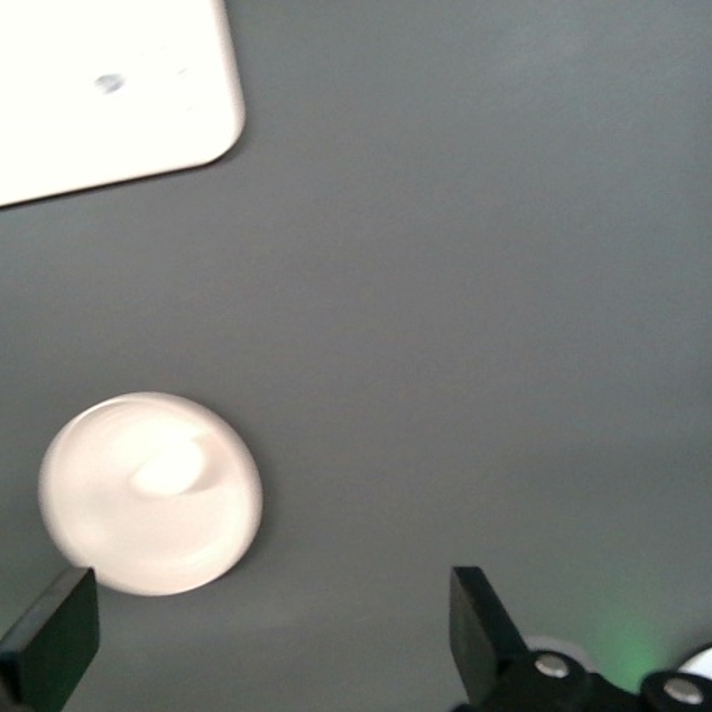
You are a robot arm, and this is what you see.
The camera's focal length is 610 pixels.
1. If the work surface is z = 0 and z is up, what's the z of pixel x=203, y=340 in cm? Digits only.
0.0
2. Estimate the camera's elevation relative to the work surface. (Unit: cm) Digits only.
53.1
